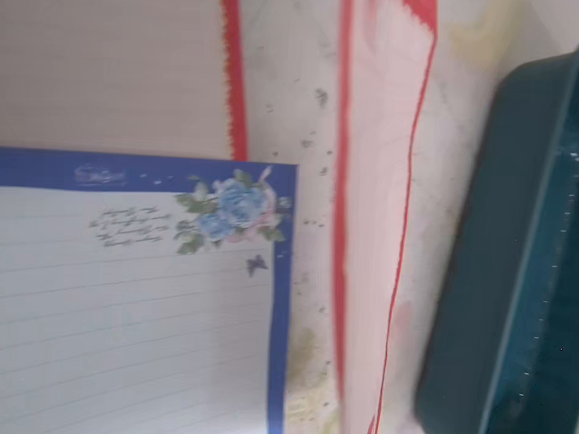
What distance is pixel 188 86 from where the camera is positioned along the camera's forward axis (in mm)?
193

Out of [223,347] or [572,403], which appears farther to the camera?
[572,403]

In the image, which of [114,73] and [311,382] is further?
[311,382]

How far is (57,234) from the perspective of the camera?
17.3 centimetres

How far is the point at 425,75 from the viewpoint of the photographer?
290mm

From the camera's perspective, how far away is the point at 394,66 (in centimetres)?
27.0

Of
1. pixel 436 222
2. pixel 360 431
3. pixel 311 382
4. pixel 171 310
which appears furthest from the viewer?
pixel 436 222

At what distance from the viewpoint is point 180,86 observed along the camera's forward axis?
19.1 centimetres

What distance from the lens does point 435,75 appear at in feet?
0.973

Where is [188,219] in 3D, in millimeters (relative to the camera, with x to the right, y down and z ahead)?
(-45, 1, 200)

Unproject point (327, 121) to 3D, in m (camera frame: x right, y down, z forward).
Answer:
(0.024, -0.053, 0.245)

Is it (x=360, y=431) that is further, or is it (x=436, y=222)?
(x=436, y=222)

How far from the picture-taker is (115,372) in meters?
0.190

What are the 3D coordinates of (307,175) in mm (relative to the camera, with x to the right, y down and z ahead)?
(12, -22, 242)

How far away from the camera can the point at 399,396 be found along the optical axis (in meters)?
0.322

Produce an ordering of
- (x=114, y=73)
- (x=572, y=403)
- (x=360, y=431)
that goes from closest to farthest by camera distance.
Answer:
1. (x=114, y=73)
2. (x=360, y=431)
3. (x=572, y=403)

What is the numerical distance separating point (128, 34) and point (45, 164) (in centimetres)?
5.8

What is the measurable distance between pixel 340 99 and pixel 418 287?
156mm

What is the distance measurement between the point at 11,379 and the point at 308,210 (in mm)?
152

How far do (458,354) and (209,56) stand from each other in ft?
0.855

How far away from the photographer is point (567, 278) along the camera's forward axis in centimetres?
44.8

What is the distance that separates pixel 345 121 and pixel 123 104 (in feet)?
0.411

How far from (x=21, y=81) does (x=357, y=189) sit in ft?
0.574
